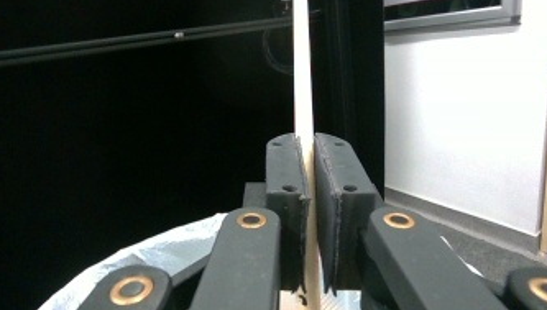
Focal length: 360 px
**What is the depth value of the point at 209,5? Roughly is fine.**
It's roughly 132 cm from the lens.

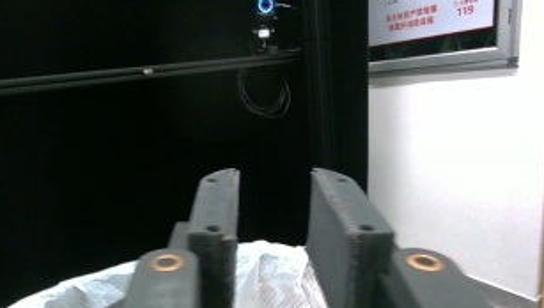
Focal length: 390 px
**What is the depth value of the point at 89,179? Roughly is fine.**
It's roughly 124 cm from the lens.

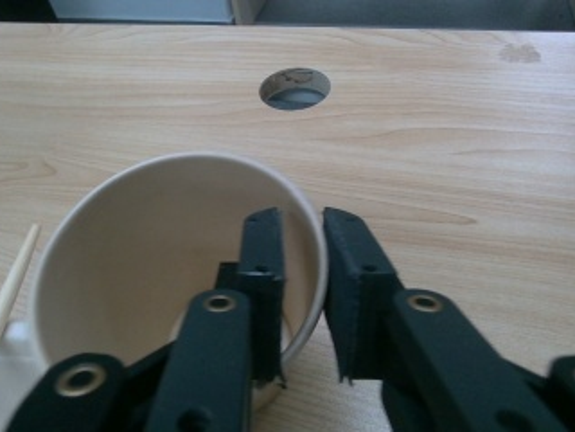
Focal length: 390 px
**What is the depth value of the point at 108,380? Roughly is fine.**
It's roughly 6 cm from the lens.

